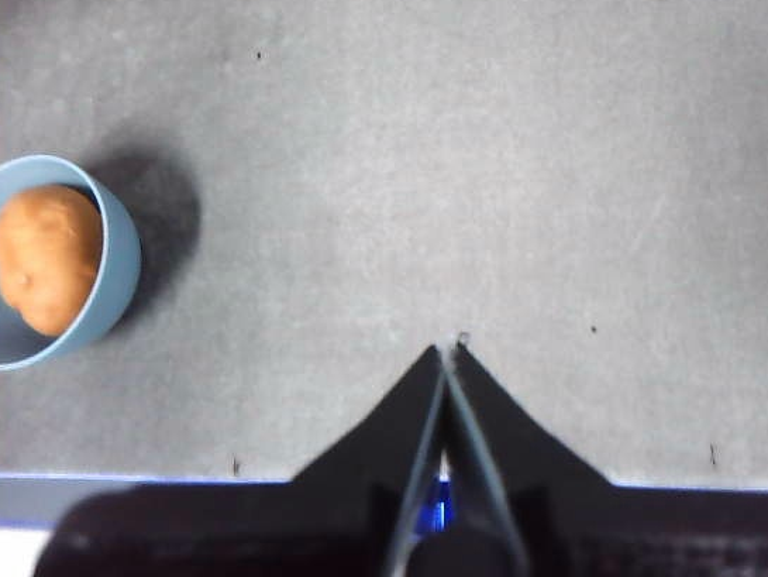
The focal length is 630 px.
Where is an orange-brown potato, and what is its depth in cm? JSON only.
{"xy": [47, 237], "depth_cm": 34.9}
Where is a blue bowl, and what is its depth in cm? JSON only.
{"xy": [14, 344], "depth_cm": 37.0}
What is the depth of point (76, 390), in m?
0.39
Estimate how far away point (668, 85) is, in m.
0.34
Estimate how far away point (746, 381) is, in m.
0.30
